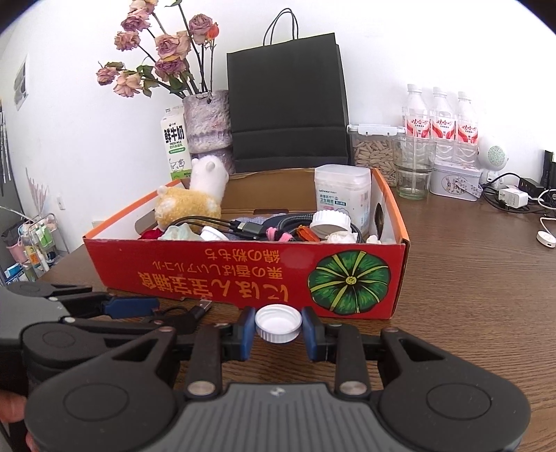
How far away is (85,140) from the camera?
0.833m

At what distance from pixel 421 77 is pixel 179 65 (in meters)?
0.533

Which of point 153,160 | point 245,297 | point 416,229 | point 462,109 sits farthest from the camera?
point 153,160

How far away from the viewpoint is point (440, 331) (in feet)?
0.553

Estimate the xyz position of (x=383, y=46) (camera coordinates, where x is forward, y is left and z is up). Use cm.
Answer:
(41.0, -23.7, 46.2)

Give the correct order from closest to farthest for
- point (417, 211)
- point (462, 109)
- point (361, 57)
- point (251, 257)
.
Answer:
point (251, 257), point (417, 211), point (462, 109), point (361, 57)

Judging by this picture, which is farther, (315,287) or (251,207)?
(251,207)

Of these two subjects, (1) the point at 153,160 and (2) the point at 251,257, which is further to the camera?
(1) the point at 153,160

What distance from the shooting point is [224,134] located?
1.817 ft

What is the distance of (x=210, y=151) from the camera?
0.576 meters

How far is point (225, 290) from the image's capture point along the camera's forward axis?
21.1 centimetres

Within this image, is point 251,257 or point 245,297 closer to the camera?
point 251,257

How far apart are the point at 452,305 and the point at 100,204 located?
1.303 m

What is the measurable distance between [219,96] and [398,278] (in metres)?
0.556

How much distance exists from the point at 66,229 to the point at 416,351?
6.000 feet

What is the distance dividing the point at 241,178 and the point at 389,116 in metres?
0.382

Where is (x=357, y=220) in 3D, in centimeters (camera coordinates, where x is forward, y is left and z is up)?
(28.9, -9.1, 3.6)

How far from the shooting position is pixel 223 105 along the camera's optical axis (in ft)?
1.726

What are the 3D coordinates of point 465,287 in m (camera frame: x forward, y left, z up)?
(0.205, -0.184, -0.035)

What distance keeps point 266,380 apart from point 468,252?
27.1cm

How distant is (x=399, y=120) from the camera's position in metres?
0.490

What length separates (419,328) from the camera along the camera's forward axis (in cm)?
17.7

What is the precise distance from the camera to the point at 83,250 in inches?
15.34
